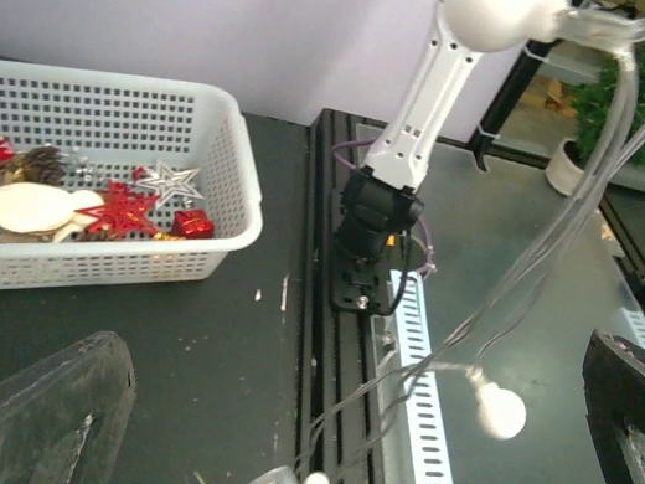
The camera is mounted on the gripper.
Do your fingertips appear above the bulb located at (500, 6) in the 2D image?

No.

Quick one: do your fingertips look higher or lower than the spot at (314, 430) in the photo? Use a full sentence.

In the photo, the fingertips appear higher than the spot at (314, 430).

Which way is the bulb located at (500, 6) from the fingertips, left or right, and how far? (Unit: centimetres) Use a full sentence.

To line the gripper up with the bulb located at (500, 6), it needs to move 10.6 cm right.

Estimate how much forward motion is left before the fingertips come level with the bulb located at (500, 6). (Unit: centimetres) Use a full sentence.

The approach-axis offset between the TCP and the bulb located at (500, 6) is 33.7 cm.

